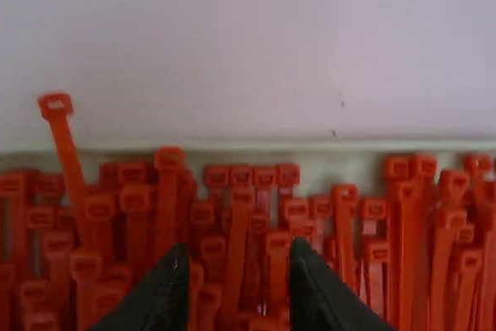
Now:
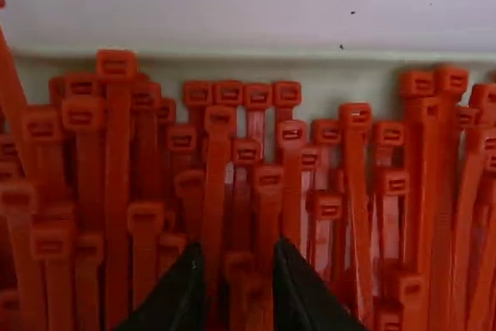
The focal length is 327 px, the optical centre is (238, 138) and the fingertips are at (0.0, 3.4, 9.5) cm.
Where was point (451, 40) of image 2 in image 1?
[425, 126]
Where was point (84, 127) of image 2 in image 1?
[137, 209]
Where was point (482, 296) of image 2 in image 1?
out of view
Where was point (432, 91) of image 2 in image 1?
[407, 175]
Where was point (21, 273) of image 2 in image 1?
[82, 324]
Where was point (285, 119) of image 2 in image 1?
[288, 196]
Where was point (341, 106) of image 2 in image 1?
[333, 186]
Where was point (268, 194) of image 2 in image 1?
[276, 255]
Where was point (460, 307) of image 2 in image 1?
out of view
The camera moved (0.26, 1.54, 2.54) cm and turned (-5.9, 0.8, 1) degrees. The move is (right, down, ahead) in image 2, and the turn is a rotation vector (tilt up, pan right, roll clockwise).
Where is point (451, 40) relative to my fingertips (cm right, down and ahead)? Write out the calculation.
Same point in image 1: (425, 126)
Lens distortion: small
Corrected for the turn = (425, 126) rotated by (5.9, -0.8, -1) degrees = (420, 89)
Disparity in y = 89 − 40 = 49 px
Pixels from centre = 89 − 138 = -49 px
Depth = (focal length × move down − pixels from centre × move ahead) ÷ disparity = (327 × 1.54 − (-49) × 2.54) ÷ 49 = (503.58 − (-124.46)) ÷ 49 = 628.04 ÷ 49 = 12.8 cm
Right of the camera = (x − centre x) × depth ÷ focal length = (451 − 238) × 12.8 ÷ 327 = 8.3 cm
Down from the camera = (y − centre y) × depth ÷ focal length = (40 − 138) × 12.8 ÷ 327 = -3.8 cm
From the fingertips = (right, down, depth) − fingertips = (8.3, -3.8, 12.8) − (0.0, 3.4, 9.5) = (8.3, -7.2, 3.3) cm
Would closing now pinch that exact spot? no
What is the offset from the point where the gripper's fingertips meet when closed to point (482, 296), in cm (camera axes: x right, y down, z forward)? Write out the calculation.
Same point in image 1: out of view, so can't triangulate
Depth by eye ≈ 10.9 cm
Right of the camera = (x − centre x) × depth ÷ focal length = (482 − 238) × 10.9 ÷ 327 = 8.1 cm
Down from the camera = (y − centre y) × depth ÷ focal length = (296 − 138) × 10.9 ÷ 327 = 5.3 cm
From the fingertips = (right, down, depth) − fingertips = (8.1, 5.3, 10.9) − (0.0, 3.4, 9.5) = (8.1, 1.9, 1.4) cm
Would closing now pinch that exact spot? no
